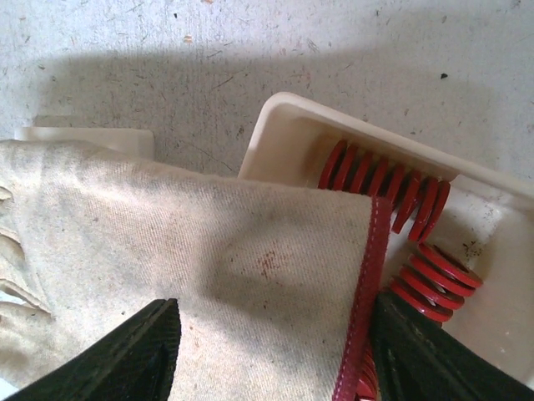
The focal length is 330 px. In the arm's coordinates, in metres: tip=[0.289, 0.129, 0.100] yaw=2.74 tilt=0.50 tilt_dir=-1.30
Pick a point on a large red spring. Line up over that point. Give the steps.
Large red spring: at (355, 171)
Going straight down, the gripper lands at: (273, 303)
Error right in the image ≈ 0.020 m
Error up in the image ≈ 0.041 m
Image right, in the arm's axes = (cos(yaw), sin(yaw)) = (cos(2.74), sin(2.74)) = (-0.920, 0.391)
Image up, in the arm's axes = (-sin(yaw), cos(yaw)) = (-0.391, -0.920)
Move = error right × image right + error up × image up = 0.020 × (-0.920, 0.391) + 0.041 × (-0.391, -0.920) = (-0.034, -0.030) m
Target = tip + move = (0.289, 0.129) + (-0.034, -0.030) = (0.255, 0.099) m
Length of the move = √((-0.034)² + (-0.030)²) = 0.045 m
Lined up already (within 0.02 m)? 0.045 ≥ 0.02, so no
